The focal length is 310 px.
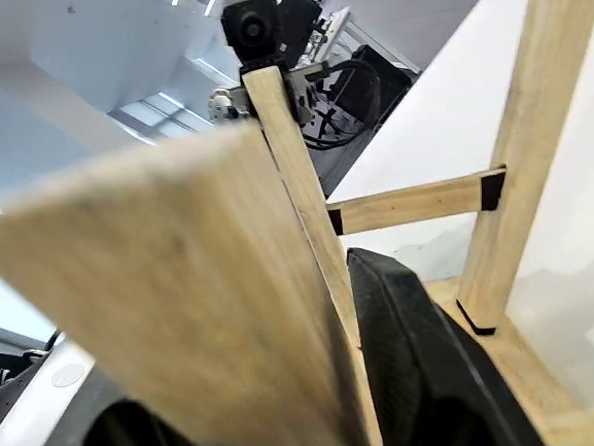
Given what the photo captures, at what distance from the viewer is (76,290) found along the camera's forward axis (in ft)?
0.152

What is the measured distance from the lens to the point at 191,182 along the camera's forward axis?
1.96 inches

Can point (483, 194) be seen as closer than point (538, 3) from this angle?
No

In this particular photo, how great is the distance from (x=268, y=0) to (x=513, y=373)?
31.0 cm

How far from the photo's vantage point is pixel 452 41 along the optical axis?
594mm

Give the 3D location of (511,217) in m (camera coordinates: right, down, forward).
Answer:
(0.139, -0.003, 0.206)

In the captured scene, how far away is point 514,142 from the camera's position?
189mm

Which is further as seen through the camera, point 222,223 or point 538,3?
point 538,3

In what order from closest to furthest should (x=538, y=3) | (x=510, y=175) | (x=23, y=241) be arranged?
(x=23, y=241) < (x=538, y=3) < (x=510, y=175)

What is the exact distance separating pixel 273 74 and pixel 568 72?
0.161 meters

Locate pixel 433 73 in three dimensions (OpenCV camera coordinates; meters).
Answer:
(0.255, -0.278, 0.601)

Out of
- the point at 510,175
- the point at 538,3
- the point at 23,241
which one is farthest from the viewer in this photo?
the point at 510,175

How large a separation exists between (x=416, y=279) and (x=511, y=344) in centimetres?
23.2

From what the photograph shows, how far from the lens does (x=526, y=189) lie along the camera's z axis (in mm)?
195

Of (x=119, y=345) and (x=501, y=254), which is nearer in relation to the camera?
(x=119, y=345)

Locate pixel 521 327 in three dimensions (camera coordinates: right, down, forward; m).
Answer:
(0.184, 0.086, 0.255)

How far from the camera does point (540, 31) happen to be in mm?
155

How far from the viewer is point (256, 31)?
234mm

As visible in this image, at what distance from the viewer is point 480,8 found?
55.9 centimetres

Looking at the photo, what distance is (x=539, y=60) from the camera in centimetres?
16.0

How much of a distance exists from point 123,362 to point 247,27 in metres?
0.244

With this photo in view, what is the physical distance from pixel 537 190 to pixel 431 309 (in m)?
0.182

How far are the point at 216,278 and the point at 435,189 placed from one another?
0.630 ft
